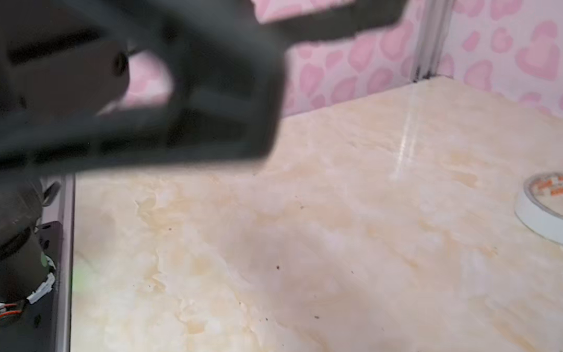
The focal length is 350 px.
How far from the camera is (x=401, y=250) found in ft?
1.294

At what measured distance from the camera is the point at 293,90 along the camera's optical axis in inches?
29.33

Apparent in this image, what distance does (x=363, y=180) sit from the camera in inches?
19.45

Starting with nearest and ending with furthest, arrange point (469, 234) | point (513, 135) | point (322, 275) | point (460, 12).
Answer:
point (322, 275) < point (469, 234) < point (513, 135) < point (460, 12)

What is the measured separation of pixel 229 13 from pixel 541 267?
1.397 ft

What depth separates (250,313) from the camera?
31.9 centimetres

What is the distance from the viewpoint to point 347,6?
0.128 m

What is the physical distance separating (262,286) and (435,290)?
0.155 m

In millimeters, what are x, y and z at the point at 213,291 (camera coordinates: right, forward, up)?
(-68, 337, -108)

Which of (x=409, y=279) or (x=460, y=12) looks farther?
(x=460, y=12)

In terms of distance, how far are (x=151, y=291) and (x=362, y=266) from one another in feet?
0.704

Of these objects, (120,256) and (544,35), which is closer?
(120,256)

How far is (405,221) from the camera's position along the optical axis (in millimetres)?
431

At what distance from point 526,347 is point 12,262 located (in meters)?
0.435

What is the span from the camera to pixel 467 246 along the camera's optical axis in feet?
1.316

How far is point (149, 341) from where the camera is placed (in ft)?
0.947

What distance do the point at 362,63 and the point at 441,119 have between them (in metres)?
0.222

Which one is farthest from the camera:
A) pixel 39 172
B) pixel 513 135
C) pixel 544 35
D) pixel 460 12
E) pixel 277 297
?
pixel 460 12

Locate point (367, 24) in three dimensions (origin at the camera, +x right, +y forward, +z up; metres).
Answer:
(0.026, 0.128, 0.046)

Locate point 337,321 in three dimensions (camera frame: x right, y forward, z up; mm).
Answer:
(46, 319, -121)

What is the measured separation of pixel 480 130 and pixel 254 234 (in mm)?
383

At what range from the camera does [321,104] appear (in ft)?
2.600
